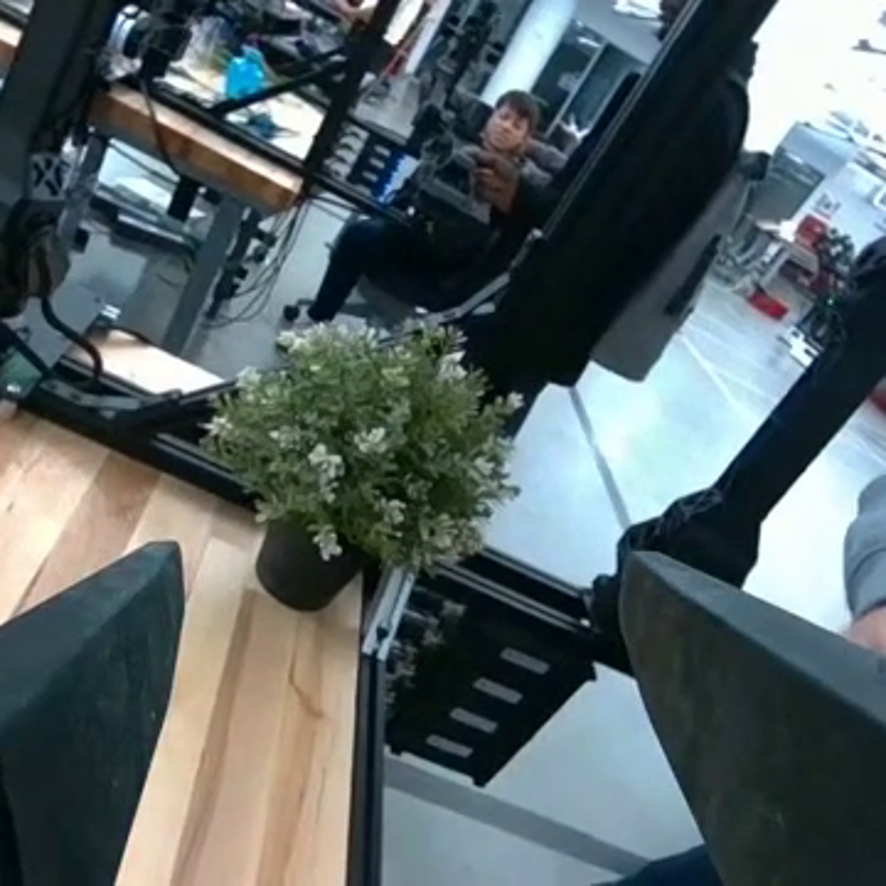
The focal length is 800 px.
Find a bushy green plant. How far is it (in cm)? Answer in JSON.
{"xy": [360, 439], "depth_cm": 47.0}
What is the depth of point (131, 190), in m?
2.69
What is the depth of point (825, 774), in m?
0.07
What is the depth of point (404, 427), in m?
0.48
